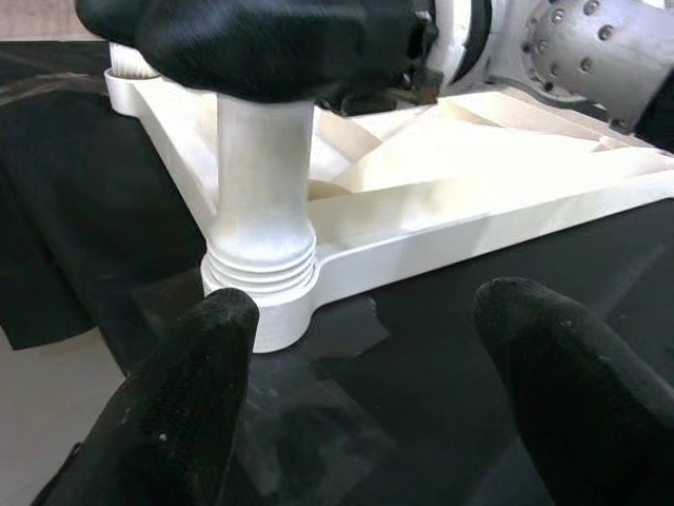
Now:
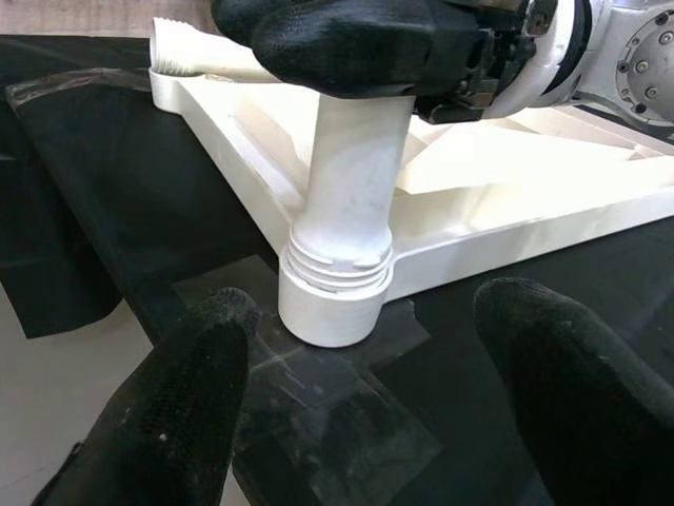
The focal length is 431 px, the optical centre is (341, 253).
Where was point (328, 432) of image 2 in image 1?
[281, 435]
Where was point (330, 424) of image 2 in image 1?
[284, 427]
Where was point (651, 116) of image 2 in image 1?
moved
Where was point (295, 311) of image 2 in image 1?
hidden
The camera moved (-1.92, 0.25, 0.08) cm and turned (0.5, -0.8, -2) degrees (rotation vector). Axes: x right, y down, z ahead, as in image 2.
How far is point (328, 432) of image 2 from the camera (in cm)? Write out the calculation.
Match in image 1: (281, 435)
Lens distortion: small
Without the rotation = (281, 435) rotated by (-0.5, 0.8, 2) degrees = (281, 437)
Parallax in x = 281 - 328 = -47 px
Pixels from centre = 281 - 341 = -60 px
Depth = (focal length * move right - pixels from centre * move ahead) / parallax = (431 * (-1.92) - (-60) * 0.08) / (-47) = (-827.52 - (-4.8)) / (-47) = -822.72 / (-47) = 17.5 cm
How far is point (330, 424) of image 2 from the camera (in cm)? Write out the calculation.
Match in image 1: (284, 427)
Lens distortion: small
Without the rotation = (284, 427) rotated by (-0.5, 0.8, 2) degrees = (284, 429)
Parallax in x = 284 - 330 = -46 px
Pixels from centre = 284 - 341 = -57 px
Depth = (focal length * move right - pixels from centre * move ahead) / parallax = (431 * (-1.92) - (-57) * 0.08) / (-46) = (-827.52 - (-4.56)) / (-46) = -822.96 / (-46) = 17.9 cm
